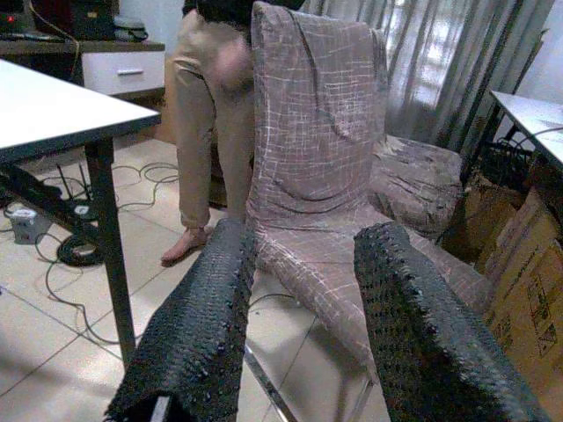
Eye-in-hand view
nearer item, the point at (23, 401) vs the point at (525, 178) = point at (23, 401)
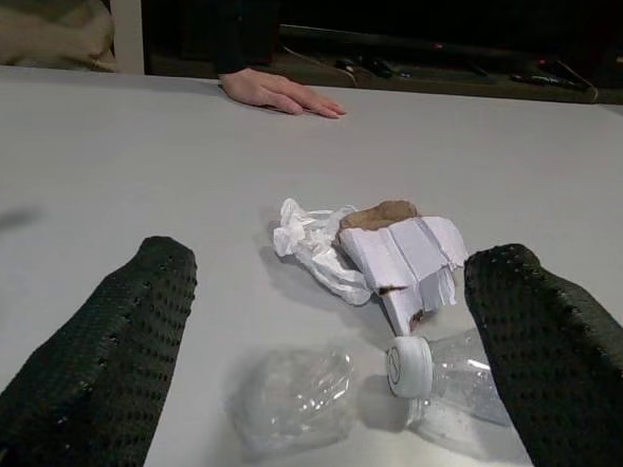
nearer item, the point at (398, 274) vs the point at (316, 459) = point at (316, 459)
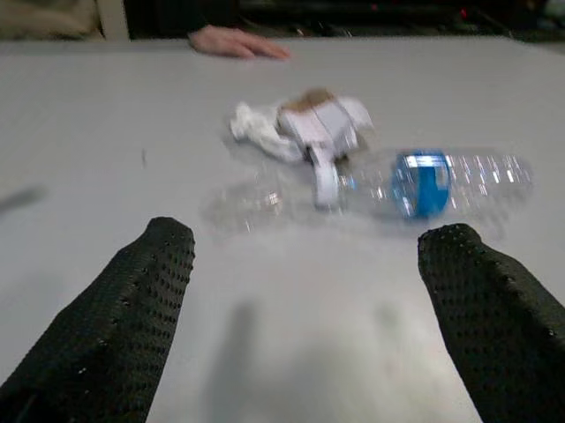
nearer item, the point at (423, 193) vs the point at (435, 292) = point at (435, 292)
